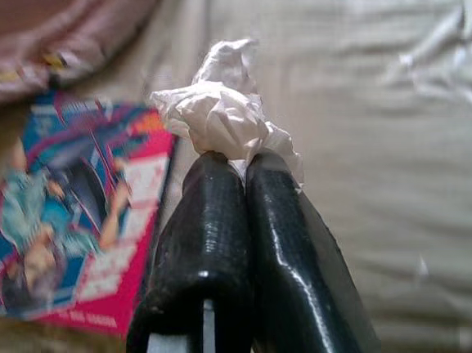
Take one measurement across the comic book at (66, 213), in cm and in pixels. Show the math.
Actual size: about 20.5 cm
Opposite edges: (42, 321), (92, 100)
Size in pixels = sqrt((92 - 42)^2 + (321 - 100)^2) = 227 px
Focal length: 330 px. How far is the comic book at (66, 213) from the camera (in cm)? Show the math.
Depth = focal length * actual size / size in pixels = 330 * 20.5 / 227 = 29.8 cm
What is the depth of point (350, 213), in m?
0.304
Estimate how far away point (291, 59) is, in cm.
37.5
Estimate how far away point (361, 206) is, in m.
0.307
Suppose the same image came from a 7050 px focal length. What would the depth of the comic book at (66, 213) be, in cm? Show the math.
Depth = focal length * actual size / size in pixels = 7050 * 20.5 / 227 = 636.7 cm
